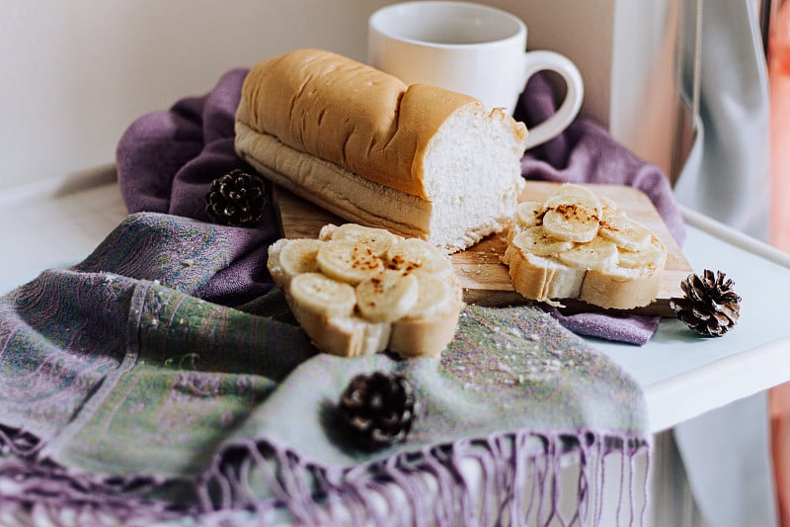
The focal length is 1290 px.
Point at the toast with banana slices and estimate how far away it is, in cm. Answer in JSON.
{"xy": [368, 291], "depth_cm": 68.6}
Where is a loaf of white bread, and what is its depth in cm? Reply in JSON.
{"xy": [381, 148], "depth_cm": 79.6}
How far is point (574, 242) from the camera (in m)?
0.758
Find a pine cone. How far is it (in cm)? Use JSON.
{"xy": [378, 408], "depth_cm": 62.8}
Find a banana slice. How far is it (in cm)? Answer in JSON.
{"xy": [349, 261], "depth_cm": 70.4}
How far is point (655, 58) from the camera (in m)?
0.962
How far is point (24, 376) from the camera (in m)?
0.689
